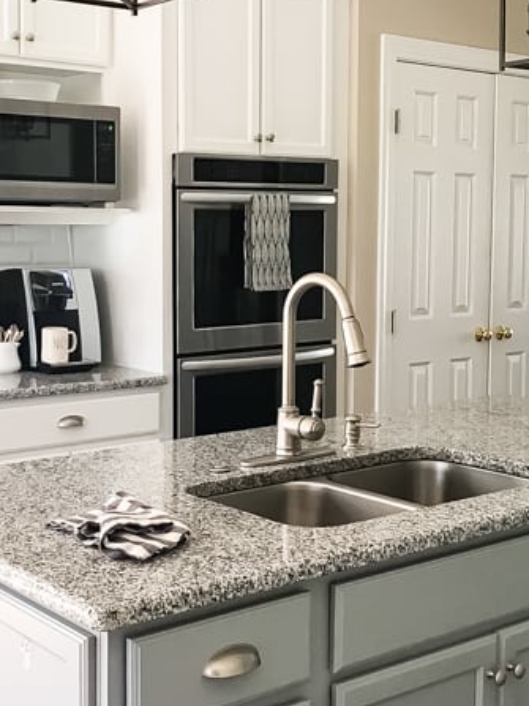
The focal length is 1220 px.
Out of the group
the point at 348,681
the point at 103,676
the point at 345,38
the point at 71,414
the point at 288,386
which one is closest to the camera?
the point at 103,676

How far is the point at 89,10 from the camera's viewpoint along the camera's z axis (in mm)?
4227

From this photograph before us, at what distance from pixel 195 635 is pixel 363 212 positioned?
10.5ft

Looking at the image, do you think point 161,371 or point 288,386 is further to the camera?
point 161,371

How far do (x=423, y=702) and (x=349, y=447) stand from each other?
2.58 feet

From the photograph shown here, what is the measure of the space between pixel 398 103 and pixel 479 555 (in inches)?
116

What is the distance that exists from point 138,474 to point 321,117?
2.45 metres

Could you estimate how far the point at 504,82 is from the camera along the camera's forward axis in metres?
5.22

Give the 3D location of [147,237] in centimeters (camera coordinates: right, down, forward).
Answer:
(-41, -40, 424)

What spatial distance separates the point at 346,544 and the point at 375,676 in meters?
0.25

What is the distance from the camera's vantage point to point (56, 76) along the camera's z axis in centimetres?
435

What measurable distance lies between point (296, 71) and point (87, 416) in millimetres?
1515

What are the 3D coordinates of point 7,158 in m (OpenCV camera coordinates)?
(-0.83, -0.62, 3.91)

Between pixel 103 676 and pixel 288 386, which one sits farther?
pixel 288 386

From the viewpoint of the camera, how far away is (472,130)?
201 inches

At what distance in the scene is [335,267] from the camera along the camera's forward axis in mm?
4673

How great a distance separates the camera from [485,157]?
515cm

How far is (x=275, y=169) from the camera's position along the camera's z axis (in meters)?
4.44

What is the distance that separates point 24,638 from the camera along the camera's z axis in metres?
1.80

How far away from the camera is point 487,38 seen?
5.16m

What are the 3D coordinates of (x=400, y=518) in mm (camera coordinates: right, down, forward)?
(236, 289, 2121)

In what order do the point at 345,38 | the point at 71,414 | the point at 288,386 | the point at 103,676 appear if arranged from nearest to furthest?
the point at 103,676 < the point at 288,386 < the point at 71,414 < the point at 345,38

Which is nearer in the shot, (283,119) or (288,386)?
(288,386)
